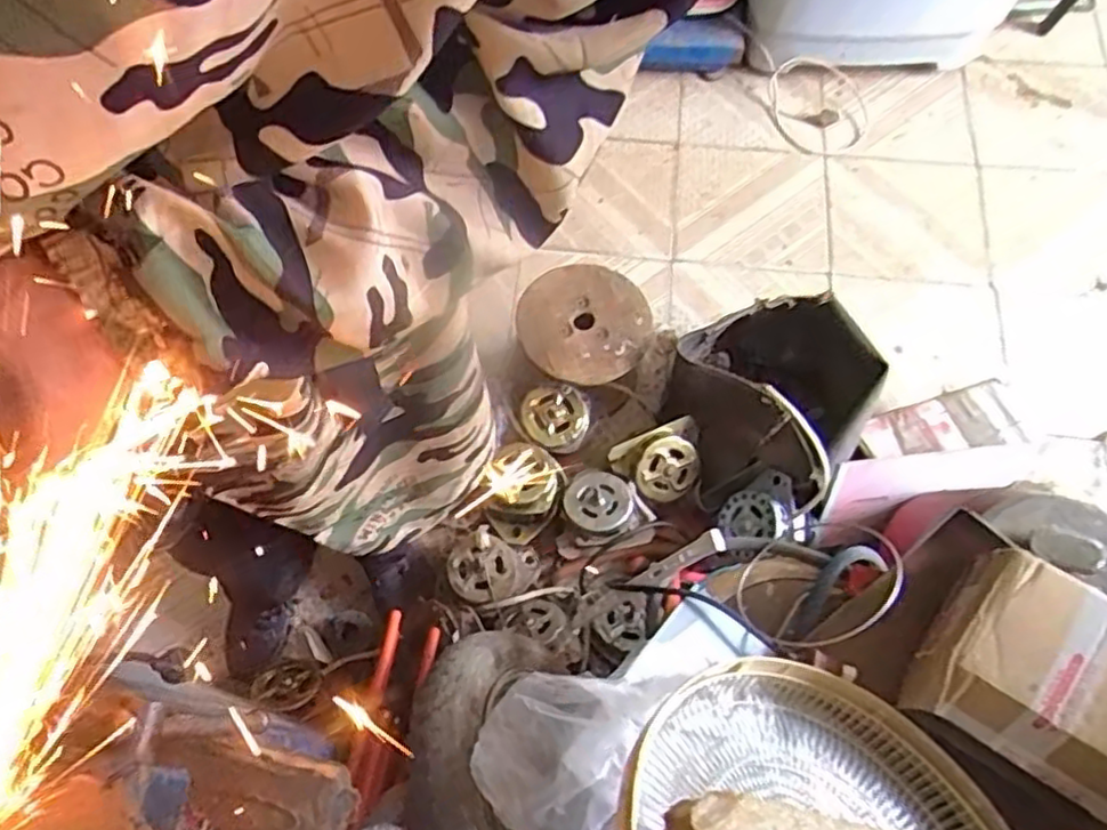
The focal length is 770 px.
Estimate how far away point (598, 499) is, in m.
1.246
